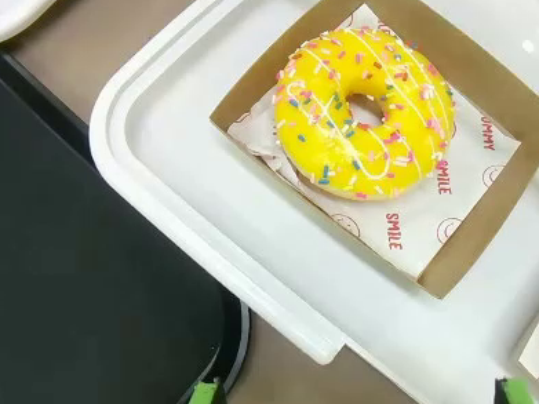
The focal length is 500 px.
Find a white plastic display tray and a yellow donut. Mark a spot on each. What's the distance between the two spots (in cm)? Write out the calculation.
White plastic display tray: pixel (161, 152), depth ≈ 24.5 cm
Yellow donut: pixel (357, 162), depth ≈ 23.1 cm
Offset across the image ≈ 10.1 cm
Depth offset = 24.5 - 23.1 = 1.4 cm
Distance = √(offset across the image² + depth offset²) = √(10.1² + 1.4²) = 10.2 cm
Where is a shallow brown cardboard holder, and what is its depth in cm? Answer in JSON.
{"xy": [465, 62], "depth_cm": 26.4}
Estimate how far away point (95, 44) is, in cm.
25.8
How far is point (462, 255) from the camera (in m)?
0.25
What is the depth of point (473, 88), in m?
0.27
